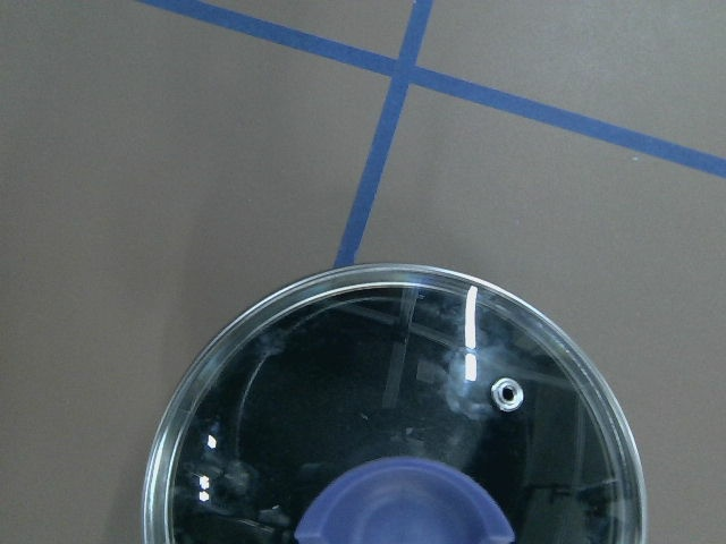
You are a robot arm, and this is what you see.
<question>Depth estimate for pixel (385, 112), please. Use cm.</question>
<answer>Roughly 28.4 centimetres from the viewpoint.</answer>
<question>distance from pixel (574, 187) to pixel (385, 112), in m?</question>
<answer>I get 0.110 metres.</answer>
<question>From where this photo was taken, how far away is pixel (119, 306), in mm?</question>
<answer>Depth: 277 millimetres.</answer>
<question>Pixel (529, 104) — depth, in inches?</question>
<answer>About 11.2 inches.</answer>
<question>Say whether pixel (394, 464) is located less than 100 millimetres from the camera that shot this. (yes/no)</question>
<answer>no</answer>
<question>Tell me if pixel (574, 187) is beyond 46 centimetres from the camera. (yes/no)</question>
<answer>no</answer>
